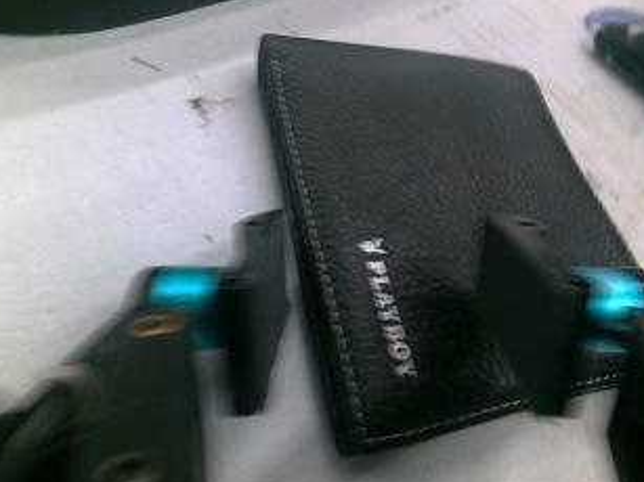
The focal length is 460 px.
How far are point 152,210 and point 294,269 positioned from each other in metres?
0.039

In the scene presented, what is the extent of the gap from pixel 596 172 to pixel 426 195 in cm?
10.1

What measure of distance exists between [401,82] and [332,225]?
0.220 ft

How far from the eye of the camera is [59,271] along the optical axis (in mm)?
98

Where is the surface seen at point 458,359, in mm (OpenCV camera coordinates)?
(29, 25, 94)

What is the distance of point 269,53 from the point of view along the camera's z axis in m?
0.133

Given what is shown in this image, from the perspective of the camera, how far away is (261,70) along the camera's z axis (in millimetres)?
135

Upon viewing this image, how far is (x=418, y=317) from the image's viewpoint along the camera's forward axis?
96 millimetres

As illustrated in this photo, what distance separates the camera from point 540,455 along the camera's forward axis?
10.7 cm

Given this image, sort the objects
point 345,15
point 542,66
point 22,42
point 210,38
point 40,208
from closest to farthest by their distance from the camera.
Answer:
point 40,208 → point 22,42 → point 210,38 → point 345,15 → point 542,66

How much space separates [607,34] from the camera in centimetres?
22.2

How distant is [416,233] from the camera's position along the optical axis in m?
0.107

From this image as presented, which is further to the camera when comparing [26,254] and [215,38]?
[215,38]

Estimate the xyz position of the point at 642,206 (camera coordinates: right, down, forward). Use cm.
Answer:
(12.6, -1.4, 17.2)

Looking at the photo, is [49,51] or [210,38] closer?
[49,51]

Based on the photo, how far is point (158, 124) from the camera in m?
0.125

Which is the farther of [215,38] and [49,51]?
[215,38]

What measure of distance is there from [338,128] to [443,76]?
5.8 cm

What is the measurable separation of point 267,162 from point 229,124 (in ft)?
0.058

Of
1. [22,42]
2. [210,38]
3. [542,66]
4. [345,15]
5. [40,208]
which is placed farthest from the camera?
[542,66]

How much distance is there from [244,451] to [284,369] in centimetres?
1.7

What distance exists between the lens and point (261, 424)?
0.308 ft

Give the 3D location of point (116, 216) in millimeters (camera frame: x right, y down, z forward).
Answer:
(-48, -6, 108)
